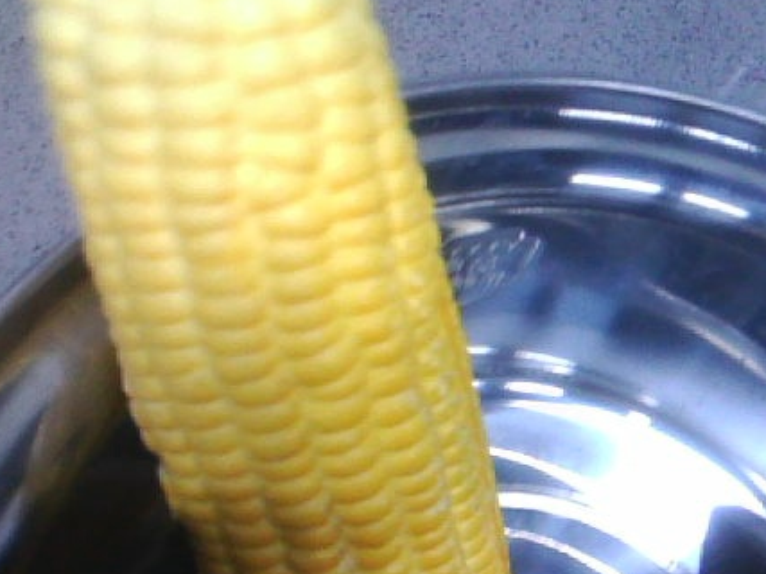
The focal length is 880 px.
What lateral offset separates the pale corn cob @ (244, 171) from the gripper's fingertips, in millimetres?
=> 20 millimetres to the left
